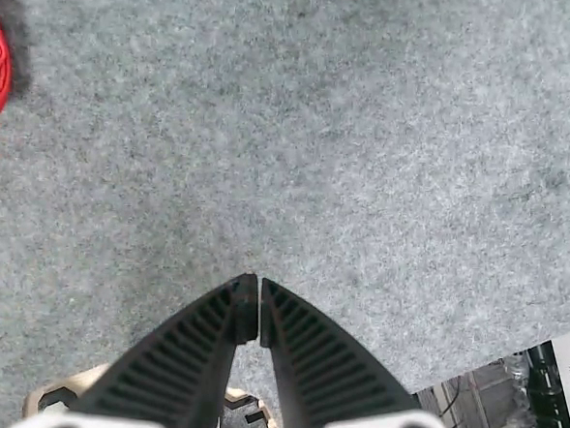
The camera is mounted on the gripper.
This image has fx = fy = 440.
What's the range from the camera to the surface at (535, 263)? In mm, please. The surface at (535, 263) sits about 270 mm away.
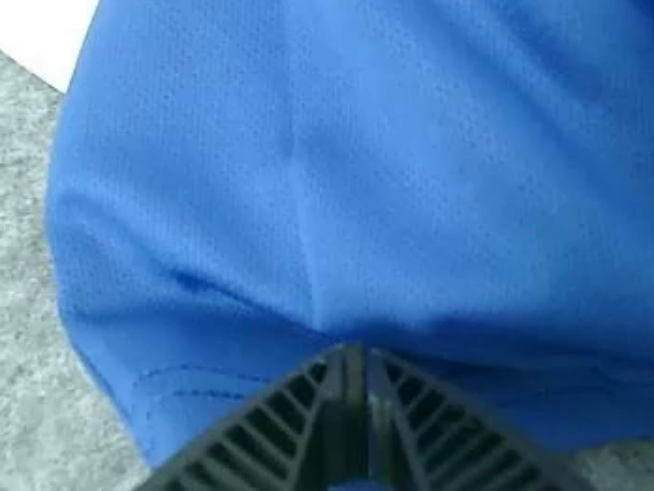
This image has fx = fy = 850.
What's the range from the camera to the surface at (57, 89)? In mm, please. The surface at (57, 89) sits about 182 mm away.
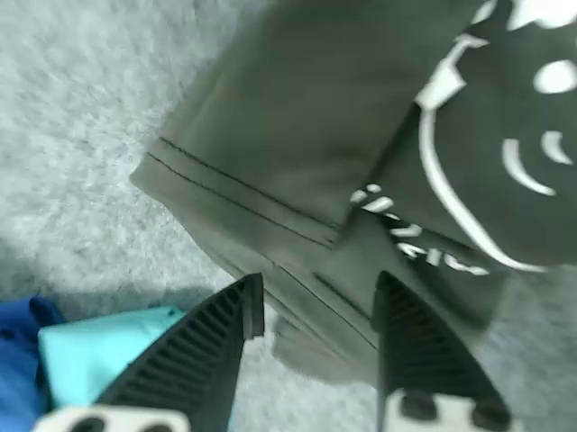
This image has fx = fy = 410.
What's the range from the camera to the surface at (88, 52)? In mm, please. The surface at (88, 52) sits about 157 mm away.
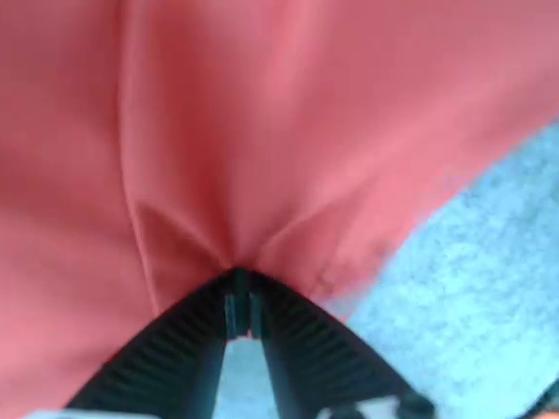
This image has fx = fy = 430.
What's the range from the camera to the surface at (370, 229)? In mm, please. The surface at (370, 229) sits about 125 mm away.
